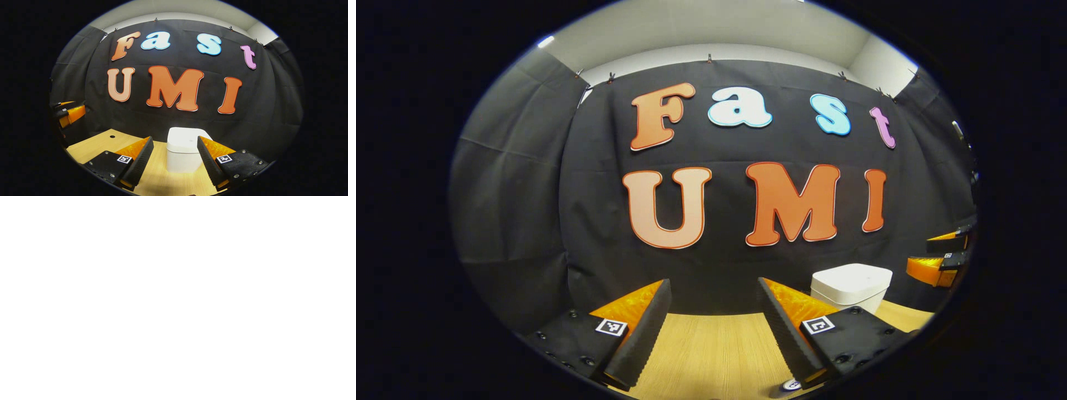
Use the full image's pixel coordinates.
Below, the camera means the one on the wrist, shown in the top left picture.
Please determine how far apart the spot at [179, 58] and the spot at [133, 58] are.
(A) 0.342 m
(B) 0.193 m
A

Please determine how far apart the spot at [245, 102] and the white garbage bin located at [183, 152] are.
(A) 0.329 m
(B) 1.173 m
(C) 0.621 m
C

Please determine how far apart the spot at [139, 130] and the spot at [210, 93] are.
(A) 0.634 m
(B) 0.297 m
A

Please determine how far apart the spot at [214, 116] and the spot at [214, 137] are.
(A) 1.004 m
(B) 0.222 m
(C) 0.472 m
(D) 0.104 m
B

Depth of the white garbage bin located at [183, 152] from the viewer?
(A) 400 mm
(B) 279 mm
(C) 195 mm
B

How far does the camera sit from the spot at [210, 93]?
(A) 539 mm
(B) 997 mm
A

